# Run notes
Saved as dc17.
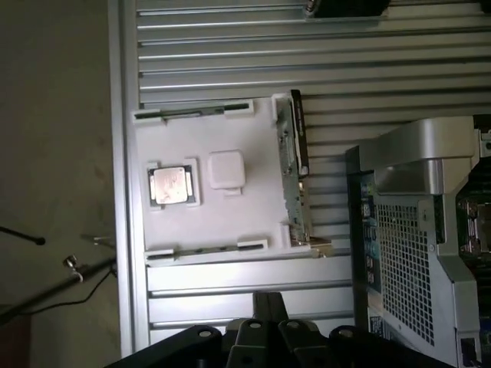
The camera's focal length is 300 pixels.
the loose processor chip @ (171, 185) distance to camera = 36.1 cm
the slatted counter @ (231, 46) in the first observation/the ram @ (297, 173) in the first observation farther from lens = the slatted counter
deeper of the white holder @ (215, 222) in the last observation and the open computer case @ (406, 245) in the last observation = the white holder
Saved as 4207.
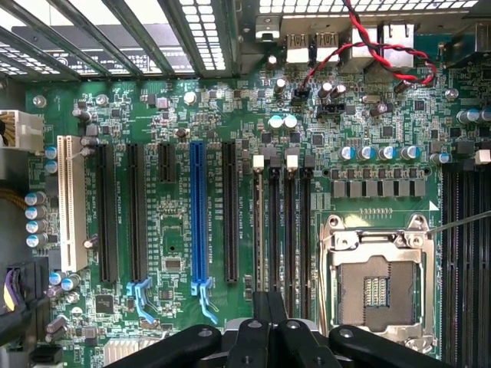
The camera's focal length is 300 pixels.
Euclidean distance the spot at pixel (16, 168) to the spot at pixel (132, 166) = 7.6 cm
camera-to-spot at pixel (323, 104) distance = 19.1 cm
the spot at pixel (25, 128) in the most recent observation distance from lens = 18.2 cm
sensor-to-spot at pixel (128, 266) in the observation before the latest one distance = 38.1 cm
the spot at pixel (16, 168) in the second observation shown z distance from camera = 19.5 cm
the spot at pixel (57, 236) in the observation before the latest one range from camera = 124.4 cm
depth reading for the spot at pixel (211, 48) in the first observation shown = 38.9 cm
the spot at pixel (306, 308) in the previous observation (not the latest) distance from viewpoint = 37.8 cm
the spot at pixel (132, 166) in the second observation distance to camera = 19.6 cm
